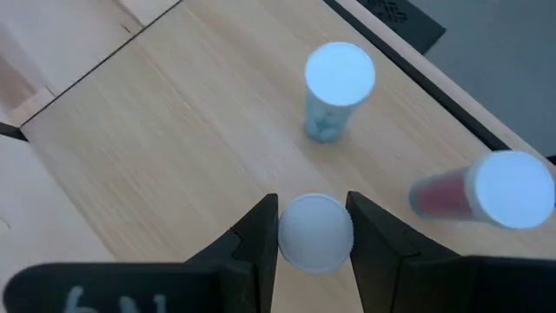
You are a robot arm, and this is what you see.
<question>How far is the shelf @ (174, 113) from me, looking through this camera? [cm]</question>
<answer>15</answer>
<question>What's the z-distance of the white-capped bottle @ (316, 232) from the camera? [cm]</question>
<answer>9</answer>
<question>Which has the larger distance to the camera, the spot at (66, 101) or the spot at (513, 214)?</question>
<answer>spot at (66, 101)</answer>
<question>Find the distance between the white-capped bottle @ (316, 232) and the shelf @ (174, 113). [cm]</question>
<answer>11</answer>
